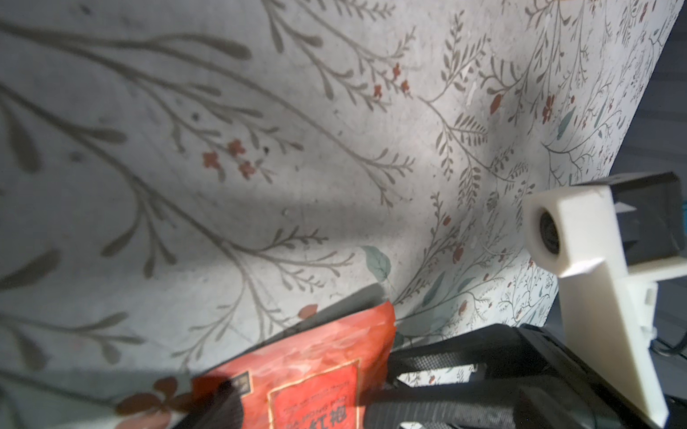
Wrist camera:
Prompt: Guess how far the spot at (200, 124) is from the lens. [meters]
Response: ~0.070 m.

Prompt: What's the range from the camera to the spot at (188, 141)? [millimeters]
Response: ~70 mm.

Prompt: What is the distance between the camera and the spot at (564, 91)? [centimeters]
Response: ~20.4 cm.

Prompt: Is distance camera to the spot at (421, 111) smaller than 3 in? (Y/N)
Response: N.

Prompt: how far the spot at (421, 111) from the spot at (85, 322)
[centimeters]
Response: ~11.3 cm.

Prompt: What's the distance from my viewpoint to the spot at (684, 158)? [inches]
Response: ~16.3 in.

